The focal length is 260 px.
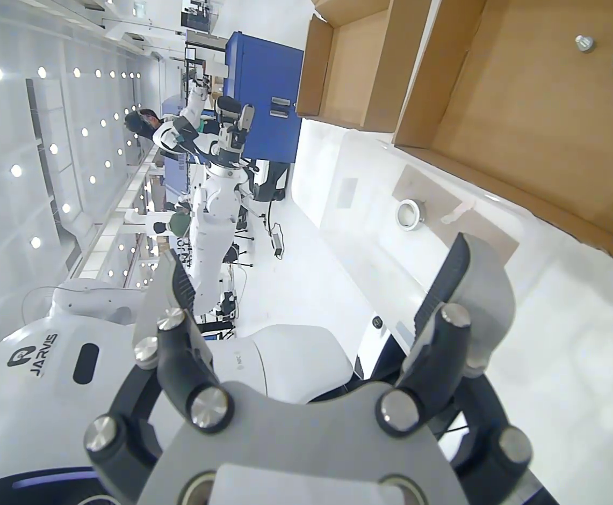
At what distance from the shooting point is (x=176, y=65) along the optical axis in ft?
18.518

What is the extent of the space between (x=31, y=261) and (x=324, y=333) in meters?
5.357

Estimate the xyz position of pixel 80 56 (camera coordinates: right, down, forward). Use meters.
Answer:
(-4.415, -3.820, 4.289)

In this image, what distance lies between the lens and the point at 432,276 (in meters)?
0.384

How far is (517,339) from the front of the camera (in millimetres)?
287

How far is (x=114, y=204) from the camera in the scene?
5.754m

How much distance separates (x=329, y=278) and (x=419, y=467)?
6.465 ft

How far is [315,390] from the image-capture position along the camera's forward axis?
1.614 ft

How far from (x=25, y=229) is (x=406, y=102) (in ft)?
18.014

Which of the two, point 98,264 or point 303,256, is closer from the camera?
point 303,256

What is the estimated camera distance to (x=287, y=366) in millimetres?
494

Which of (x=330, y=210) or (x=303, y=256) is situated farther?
(x=303, y=256)

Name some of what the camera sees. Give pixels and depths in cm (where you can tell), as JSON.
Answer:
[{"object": "clear tray", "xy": [363, 242]}, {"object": "white ring", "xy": [411, 213]}, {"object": "cardboard box", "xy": [513, 103], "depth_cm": 26.2}]

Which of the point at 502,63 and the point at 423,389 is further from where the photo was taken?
the point at 502,63

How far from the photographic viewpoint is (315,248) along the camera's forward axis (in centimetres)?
219.3

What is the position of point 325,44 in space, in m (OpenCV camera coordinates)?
(0.052, -0.505, 0.578)

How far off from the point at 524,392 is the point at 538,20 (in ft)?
1.291

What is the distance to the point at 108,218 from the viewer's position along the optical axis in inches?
220.96
